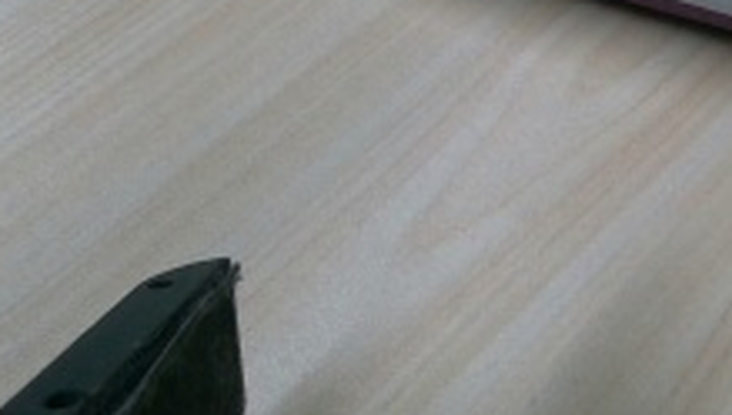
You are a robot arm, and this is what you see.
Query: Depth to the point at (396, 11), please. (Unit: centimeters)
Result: about 15.8cm
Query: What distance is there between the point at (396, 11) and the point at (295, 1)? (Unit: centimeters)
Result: about 2.2cm
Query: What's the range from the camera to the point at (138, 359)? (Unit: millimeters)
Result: about 73mm
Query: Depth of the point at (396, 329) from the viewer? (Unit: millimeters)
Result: about 124mm
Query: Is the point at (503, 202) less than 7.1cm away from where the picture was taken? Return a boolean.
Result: false
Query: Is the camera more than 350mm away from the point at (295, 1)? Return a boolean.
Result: false
